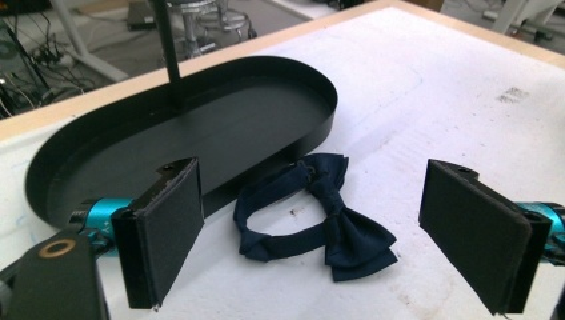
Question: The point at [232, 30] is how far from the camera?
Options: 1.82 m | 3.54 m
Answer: 1.82 m

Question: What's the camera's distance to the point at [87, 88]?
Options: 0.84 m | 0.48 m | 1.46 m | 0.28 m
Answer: 1.46 m

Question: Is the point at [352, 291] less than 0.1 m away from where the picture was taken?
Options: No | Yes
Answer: No

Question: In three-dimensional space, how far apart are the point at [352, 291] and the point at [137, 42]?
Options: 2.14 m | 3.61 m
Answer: 2.14 m

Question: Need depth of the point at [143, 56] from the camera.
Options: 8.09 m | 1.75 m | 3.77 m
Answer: 1.75 m

